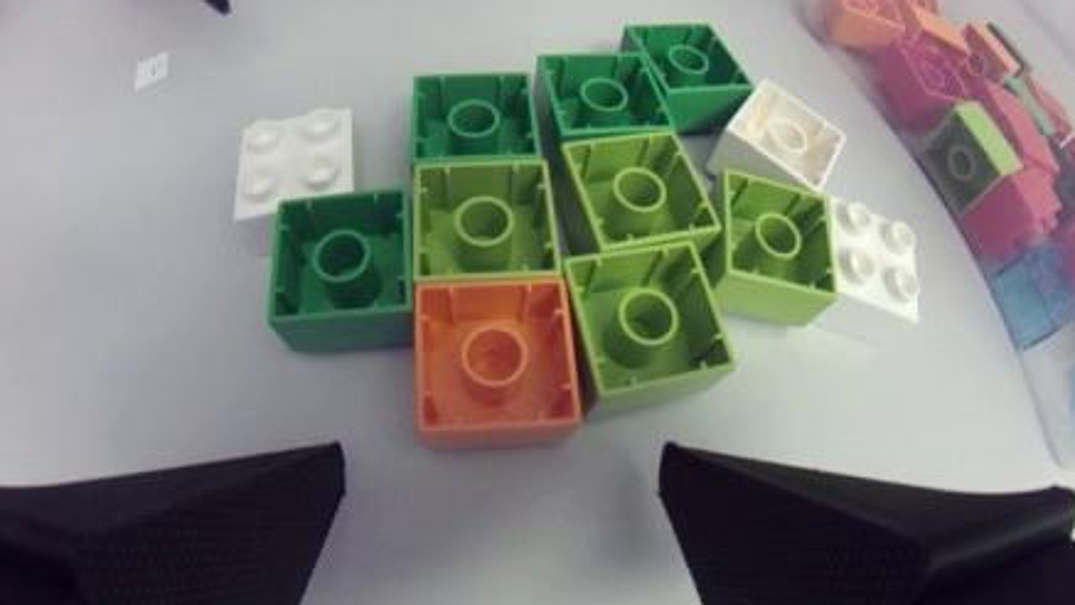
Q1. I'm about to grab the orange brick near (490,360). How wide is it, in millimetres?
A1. Something like 32 mm.

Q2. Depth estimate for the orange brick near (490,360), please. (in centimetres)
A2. Looks like 11.8 cm.

